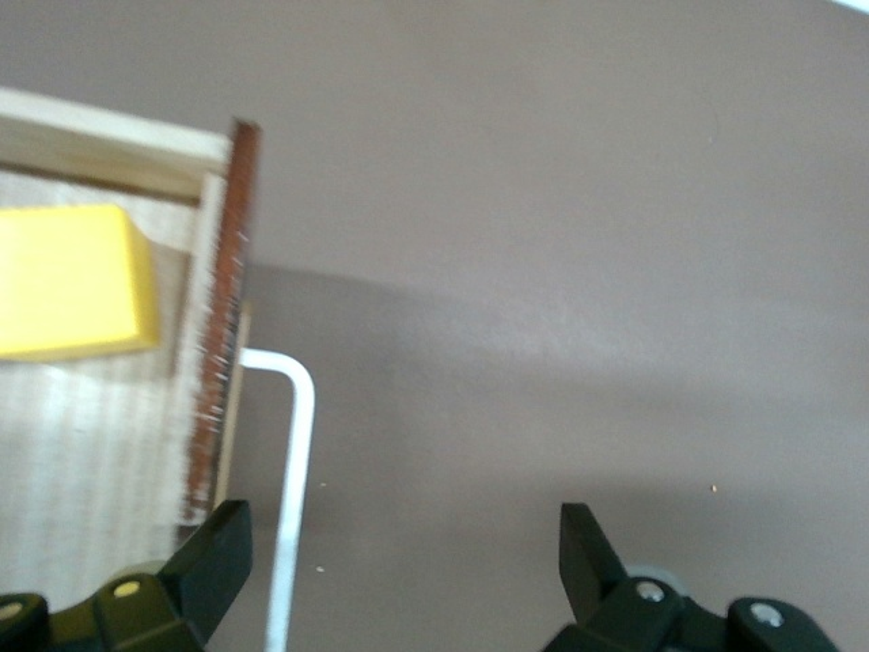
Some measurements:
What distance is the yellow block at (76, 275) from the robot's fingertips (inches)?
5.7 inches
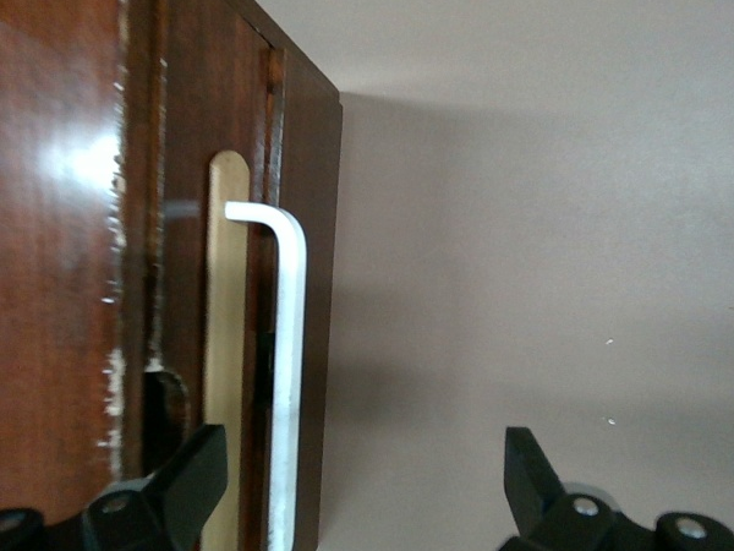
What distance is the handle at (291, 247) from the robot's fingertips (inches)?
3.3 inches
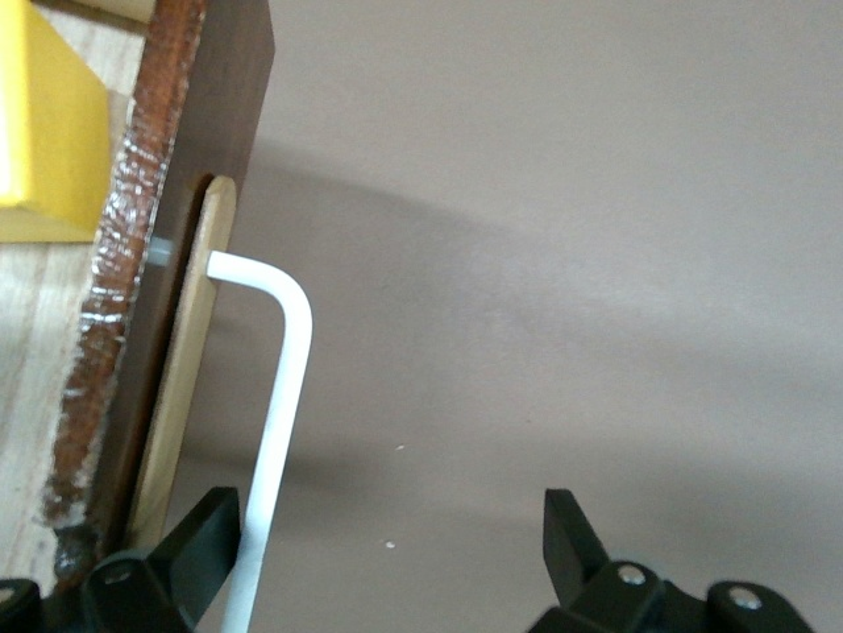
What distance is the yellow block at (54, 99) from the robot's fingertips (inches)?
6.3 inches
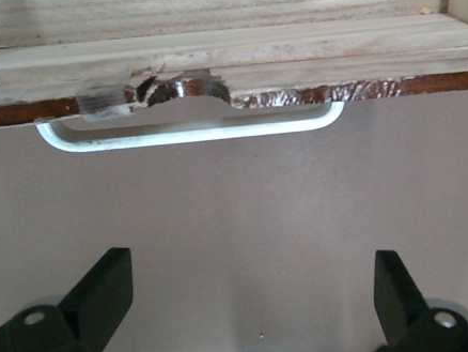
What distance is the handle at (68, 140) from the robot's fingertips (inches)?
4.9 inches
